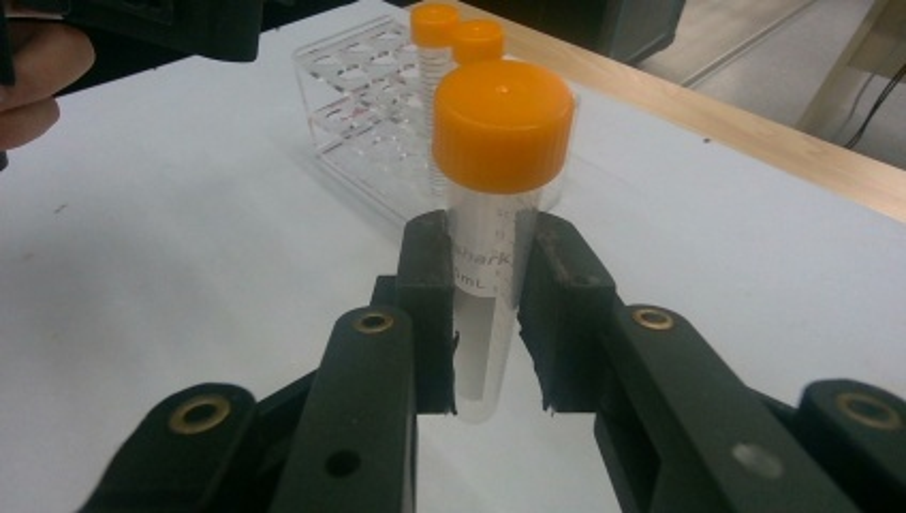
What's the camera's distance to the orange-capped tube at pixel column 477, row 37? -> 7 inches.
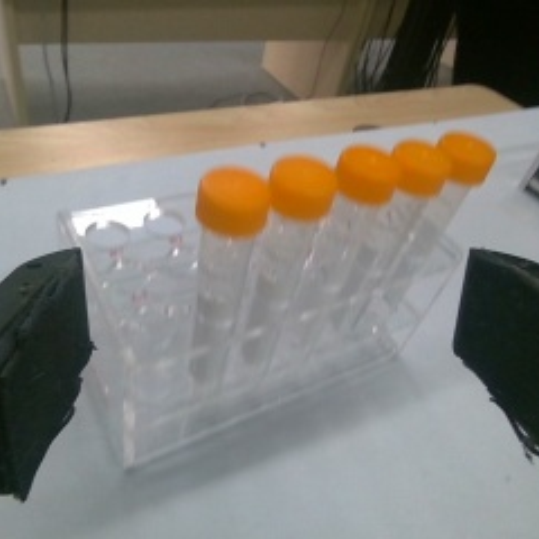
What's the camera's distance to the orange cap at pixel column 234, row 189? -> 5 inches.
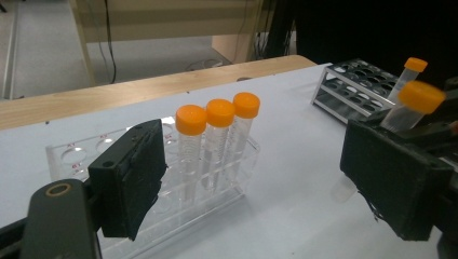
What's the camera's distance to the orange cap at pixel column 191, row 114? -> 6 inches.
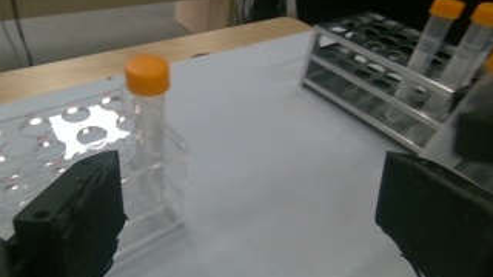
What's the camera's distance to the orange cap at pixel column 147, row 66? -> 6 inches.
